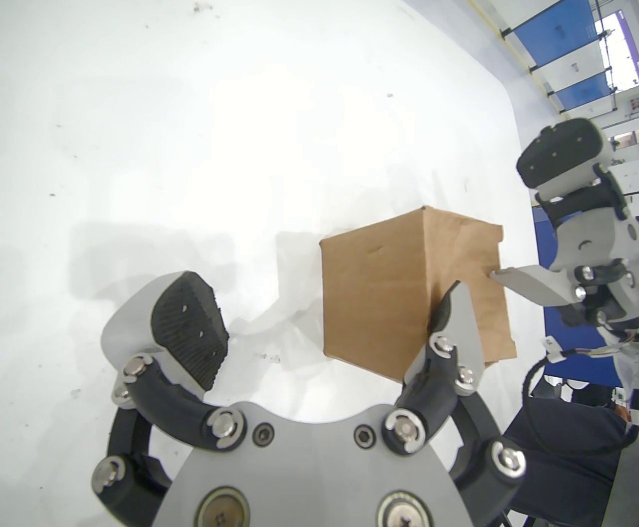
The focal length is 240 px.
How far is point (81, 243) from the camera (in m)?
0.101
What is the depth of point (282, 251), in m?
0.155
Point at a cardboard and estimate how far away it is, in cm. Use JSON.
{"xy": [387, 273], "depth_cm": 11.9}
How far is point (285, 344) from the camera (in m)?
0.152
